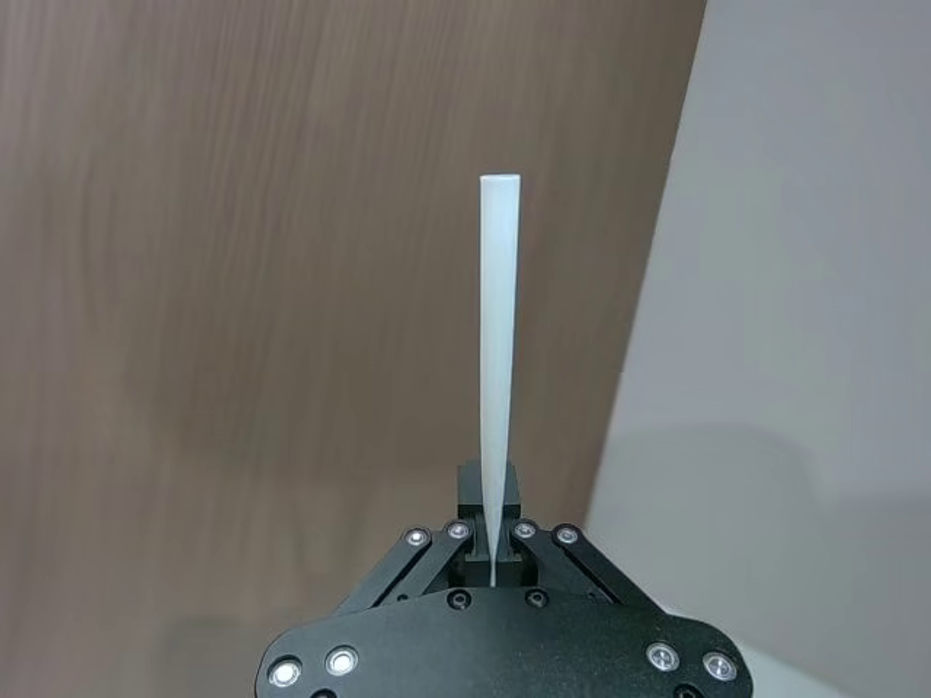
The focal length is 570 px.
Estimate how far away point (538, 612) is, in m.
0.118
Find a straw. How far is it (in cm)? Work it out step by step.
Location: (495, 378)
Edge pixels: (499, 175), (499, 530)
Apparent size = 530 − 175 = 355 px
Actual size ≈ 9.4 cm
Distance = focal length × actual size / apparent size = 570 × 9.4 / 355 = 15.1 cm
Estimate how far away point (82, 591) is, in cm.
29.4
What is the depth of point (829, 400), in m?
0.517
